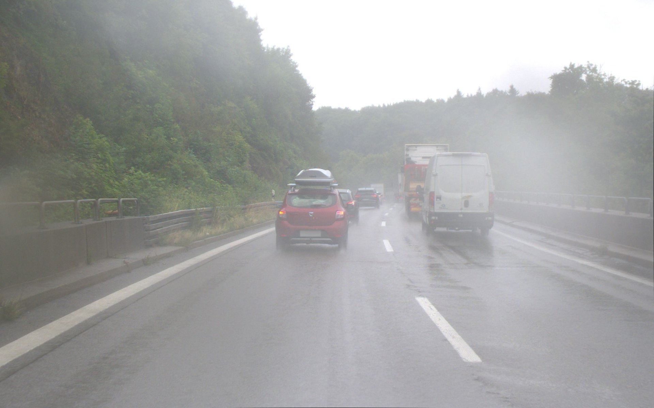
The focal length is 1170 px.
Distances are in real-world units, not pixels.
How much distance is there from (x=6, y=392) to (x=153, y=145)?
37.8 metres

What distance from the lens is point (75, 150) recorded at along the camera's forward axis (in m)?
38.6

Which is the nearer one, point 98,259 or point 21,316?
point 21,316

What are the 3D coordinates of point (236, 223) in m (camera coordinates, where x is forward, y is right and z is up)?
(36.97, -2.78, -0.73)

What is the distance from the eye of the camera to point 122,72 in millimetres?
45564

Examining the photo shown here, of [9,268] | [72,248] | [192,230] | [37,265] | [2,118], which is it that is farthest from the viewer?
[2,118]

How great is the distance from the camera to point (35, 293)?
14114 millimetres

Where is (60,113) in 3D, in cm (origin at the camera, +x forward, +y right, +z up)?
(3919, -889, 291)

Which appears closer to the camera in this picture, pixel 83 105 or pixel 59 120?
pixel 59 120

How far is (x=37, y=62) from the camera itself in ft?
131

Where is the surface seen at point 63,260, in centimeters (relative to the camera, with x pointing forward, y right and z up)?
(1777, -398, -93)

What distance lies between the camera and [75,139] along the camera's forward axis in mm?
38691

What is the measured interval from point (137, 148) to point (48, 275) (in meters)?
26.4

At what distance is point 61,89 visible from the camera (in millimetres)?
40523

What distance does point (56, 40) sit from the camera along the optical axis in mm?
42479

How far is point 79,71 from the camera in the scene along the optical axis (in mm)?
42522

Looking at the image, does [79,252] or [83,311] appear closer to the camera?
[83,311]

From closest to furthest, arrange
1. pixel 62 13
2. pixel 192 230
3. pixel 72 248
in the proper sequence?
pixel 72 248, pixel 192 230, pixel 62 13

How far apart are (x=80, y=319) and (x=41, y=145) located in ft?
72.3

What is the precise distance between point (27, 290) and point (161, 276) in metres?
4.55

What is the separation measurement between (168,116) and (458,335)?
4361cm

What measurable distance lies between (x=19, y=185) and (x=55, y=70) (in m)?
9.41

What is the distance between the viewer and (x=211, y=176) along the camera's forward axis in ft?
174
